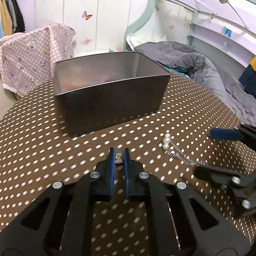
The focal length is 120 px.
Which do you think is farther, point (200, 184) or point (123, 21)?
point (123, 21)

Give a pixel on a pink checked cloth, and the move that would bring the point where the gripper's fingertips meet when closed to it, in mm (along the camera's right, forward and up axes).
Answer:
[30, 57], offset (-615, 360, 481)

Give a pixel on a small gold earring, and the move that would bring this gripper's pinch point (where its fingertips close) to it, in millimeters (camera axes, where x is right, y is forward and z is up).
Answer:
(119, 158), offset (0, -4, -4)

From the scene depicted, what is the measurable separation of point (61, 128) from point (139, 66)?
164 millimetres

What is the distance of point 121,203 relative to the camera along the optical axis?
103 mm

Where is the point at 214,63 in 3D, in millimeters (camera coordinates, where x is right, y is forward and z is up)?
(985, 955, 697)

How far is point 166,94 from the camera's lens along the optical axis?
8.80 inches

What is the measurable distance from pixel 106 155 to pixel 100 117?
44mm

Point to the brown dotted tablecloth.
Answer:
(30, 157)

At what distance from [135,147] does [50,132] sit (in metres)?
0.12

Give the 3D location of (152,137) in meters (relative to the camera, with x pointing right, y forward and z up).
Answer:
(0.033, 0.158, -0.012)

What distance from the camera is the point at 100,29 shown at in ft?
3.50

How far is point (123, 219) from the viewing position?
3.63 inches

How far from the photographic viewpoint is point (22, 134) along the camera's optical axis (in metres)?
0.13

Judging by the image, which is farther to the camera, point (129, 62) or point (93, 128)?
point (129, 62)

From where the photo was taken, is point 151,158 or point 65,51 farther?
point 65,51

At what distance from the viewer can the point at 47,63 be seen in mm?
577

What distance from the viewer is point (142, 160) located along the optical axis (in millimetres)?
136

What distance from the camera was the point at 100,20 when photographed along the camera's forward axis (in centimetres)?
97.7

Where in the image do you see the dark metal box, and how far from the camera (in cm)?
(111, 102), 12.4 cm

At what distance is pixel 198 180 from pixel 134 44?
58.03 inches
